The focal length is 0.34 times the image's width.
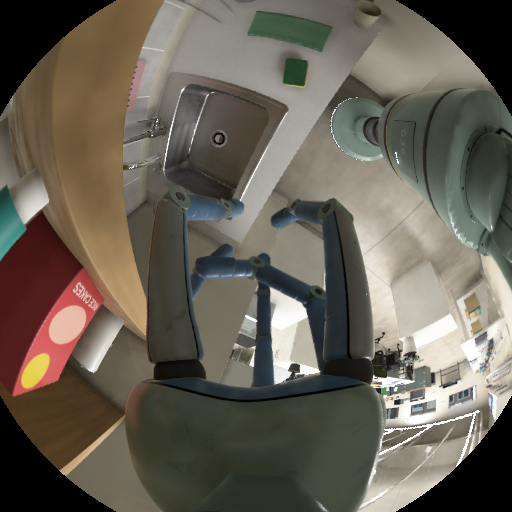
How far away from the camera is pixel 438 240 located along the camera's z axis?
45.20 inches

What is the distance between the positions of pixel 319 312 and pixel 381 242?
6.090 ft

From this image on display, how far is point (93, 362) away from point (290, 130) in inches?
33.43

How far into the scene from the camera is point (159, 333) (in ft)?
0.12

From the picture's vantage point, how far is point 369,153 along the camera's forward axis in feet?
2.69

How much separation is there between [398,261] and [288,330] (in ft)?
6.27

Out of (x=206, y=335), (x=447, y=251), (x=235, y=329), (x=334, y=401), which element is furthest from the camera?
(x=447, y=251)

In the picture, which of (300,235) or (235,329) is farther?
(300,235)

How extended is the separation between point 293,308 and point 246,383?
0.76 m

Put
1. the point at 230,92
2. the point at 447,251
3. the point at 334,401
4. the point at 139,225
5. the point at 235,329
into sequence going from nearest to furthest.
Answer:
the point at 334,401 → the point at 230,92 → the point at 235,329 → the point at 139,225 → the point at 447,251

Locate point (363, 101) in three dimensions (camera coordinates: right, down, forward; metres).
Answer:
(0.636, -0.914, 0.607)

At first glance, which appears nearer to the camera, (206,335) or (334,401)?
(334,401)

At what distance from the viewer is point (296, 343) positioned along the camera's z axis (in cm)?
228.2

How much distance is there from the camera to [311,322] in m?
0.10

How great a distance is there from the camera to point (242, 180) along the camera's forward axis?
62.7 cm

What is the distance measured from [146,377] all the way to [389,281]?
96.03 inches

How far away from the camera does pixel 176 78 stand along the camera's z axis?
0.37 metres

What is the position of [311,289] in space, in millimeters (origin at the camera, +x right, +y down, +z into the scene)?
(38, 23, 114)

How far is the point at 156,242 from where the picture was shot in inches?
2.11

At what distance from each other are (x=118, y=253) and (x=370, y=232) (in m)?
1.83

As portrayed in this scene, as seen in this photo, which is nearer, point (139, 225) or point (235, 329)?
point (235, 329)

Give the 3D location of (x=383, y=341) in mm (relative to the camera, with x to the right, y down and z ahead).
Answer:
(2720, 1824, 2740)

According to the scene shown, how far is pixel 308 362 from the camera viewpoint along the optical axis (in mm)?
2160
